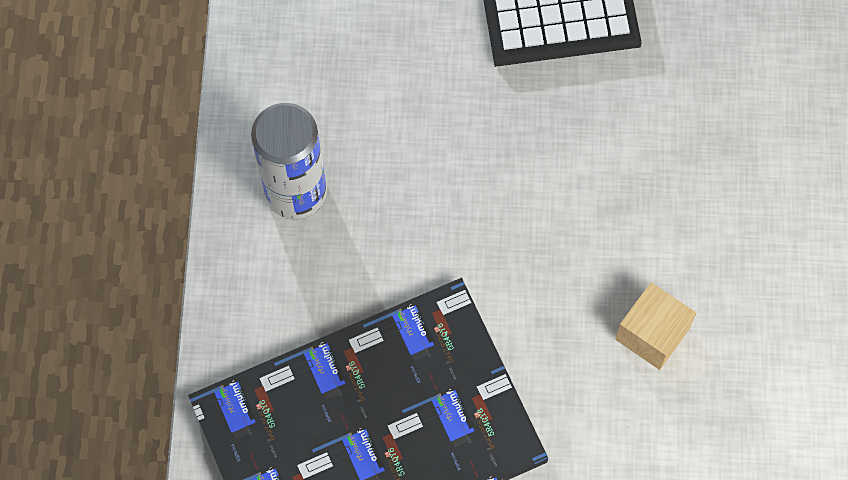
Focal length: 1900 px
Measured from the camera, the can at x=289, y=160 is 1.50 metres away.
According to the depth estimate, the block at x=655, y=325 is 1.54 metres from the camera.
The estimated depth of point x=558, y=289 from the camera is 1.60 metres.
